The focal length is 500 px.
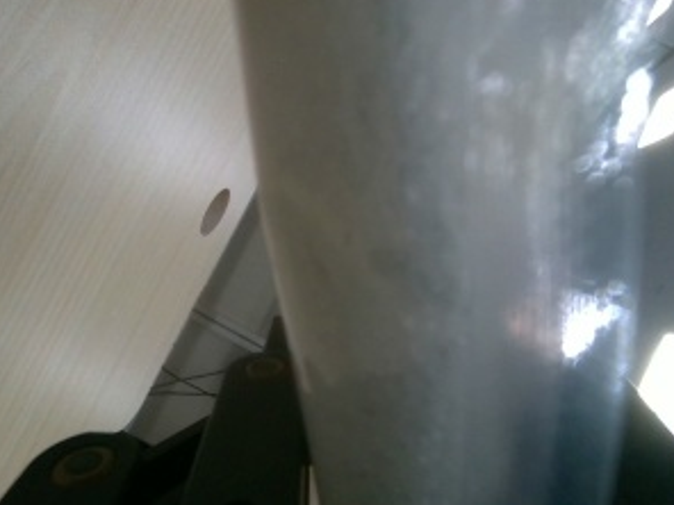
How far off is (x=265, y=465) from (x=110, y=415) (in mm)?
519

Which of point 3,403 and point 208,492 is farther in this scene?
point 3,403

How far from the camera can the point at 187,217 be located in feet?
1.394

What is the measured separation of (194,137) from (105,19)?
14.4 centimetres

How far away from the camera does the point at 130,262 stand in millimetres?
368

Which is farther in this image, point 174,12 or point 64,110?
point 174,12

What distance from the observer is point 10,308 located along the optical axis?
0.855 ft

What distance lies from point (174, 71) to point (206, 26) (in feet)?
0.114

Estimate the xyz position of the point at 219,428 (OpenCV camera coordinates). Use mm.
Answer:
(-16, 23, 66)

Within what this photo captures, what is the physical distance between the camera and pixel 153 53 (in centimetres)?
26.3

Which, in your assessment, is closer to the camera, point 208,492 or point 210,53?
point 208,492

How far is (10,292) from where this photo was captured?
0.831 ft

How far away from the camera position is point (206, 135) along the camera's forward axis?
376 millimetres

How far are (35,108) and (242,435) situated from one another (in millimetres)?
199

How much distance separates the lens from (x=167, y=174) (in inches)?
13.76

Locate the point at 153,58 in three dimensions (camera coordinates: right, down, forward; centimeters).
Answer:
(-9.7, -10.4, 26.5)

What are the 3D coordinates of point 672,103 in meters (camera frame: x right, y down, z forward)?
(2.025, -0.899, 2.923)

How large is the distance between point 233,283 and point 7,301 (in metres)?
1.464

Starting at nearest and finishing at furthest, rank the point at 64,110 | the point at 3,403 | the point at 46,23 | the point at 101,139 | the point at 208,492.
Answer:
the point at 208,492 → the point at 46,23 → the point at 64,110 → the point at 101,139 → the point at 3,403

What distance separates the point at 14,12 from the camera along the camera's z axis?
176 mm

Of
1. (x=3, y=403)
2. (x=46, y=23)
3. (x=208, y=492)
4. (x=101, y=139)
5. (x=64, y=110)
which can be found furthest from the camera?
(x=3, y=403)

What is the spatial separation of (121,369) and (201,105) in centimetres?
26.9

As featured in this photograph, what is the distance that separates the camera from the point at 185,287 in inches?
20.37
